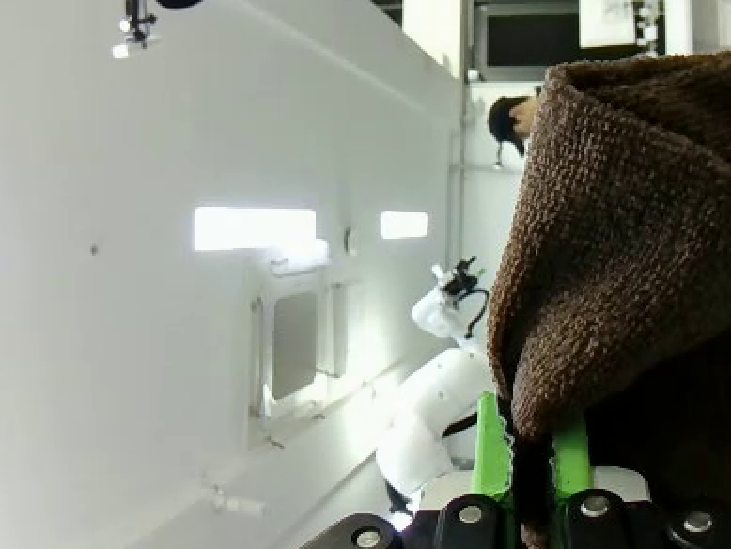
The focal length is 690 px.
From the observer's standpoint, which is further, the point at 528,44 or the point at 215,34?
the point at 528,44

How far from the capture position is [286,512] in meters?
3.221

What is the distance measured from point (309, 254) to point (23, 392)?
5.905ft

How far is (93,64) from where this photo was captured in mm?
2007

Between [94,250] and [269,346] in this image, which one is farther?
[269,346]

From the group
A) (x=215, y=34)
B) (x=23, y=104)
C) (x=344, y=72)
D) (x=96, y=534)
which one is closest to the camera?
(x=23, y=104)

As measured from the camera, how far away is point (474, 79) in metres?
5.649

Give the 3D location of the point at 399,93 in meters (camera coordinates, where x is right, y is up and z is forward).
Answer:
(0.220, 1.199, 4.433)

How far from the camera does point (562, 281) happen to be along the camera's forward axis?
11.6 cm

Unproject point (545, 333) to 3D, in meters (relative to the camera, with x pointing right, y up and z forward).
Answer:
(0.032, -0.011, 0.118)

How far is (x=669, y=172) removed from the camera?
0.102 m

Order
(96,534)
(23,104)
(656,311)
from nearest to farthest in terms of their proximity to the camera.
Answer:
(656,311) < (23,104) < (96,534)

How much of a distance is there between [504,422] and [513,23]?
5961 millimetres

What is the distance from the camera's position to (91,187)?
2046 mm

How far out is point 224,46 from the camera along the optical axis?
268.0 cm

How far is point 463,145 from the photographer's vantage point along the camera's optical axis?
212.97 inches

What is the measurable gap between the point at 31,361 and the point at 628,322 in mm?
2015

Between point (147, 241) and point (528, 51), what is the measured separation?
4.263 m

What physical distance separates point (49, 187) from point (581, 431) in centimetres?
203.7

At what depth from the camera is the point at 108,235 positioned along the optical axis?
2.126 metres

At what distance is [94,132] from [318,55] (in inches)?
64.90

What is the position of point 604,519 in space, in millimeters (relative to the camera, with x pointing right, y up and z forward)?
(34, -36, 91)

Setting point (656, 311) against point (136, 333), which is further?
point (136, 333)
